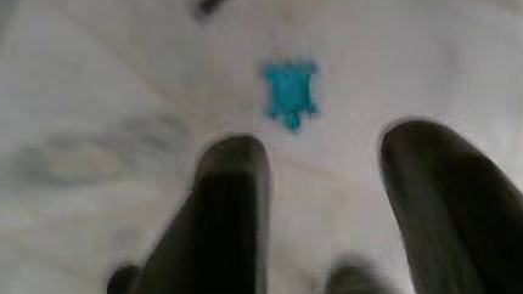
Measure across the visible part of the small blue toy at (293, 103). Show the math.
Real span ≈ 9.3 cm
Edges: (289, 62), (296, 133)
Span in the image = √((296 − 289)² + (133 − 62)²) = 71 px
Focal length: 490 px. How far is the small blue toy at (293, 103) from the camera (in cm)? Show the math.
Distance = focal length × real span / span in the image = 490 × 9.3 / 71 = 64.2 cm
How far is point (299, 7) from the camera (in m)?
0.651
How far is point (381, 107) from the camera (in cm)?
62.8
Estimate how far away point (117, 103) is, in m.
0.669
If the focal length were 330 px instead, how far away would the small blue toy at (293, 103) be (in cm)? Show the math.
Distance = focal length × real span / span in the image = 330 × 9.3 / 71 = 43.2 cm
